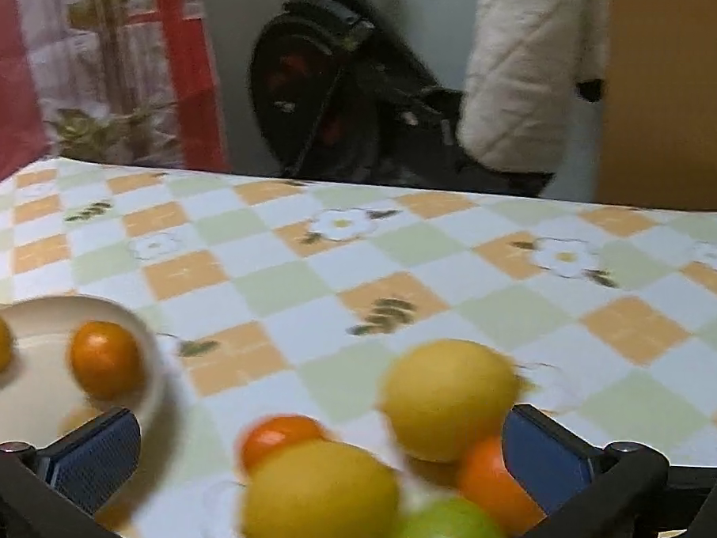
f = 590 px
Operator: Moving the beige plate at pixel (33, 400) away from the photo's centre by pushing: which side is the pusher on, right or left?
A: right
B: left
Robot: A
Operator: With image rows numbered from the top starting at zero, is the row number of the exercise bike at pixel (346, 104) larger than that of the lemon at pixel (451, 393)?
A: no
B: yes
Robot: A
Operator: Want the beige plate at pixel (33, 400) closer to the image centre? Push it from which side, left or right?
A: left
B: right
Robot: A
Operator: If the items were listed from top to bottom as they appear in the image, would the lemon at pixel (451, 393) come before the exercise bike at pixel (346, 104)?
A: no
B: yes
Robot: A
